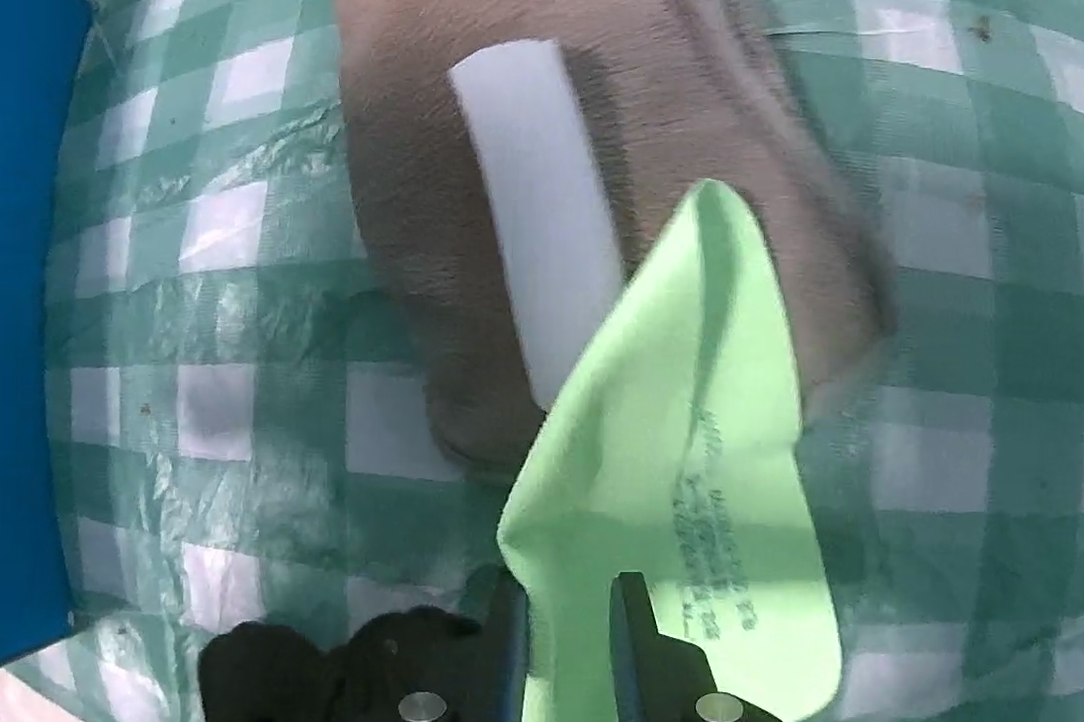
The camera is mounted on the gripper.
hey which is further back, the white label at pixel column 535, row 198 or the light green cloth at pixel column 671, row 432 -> The light green cloth.
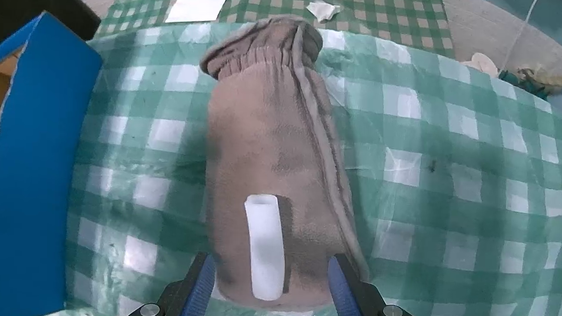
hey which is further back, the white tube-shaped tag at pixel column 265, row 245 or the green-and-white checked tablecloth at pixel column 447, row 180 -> The green-and-white checked tablecloth.
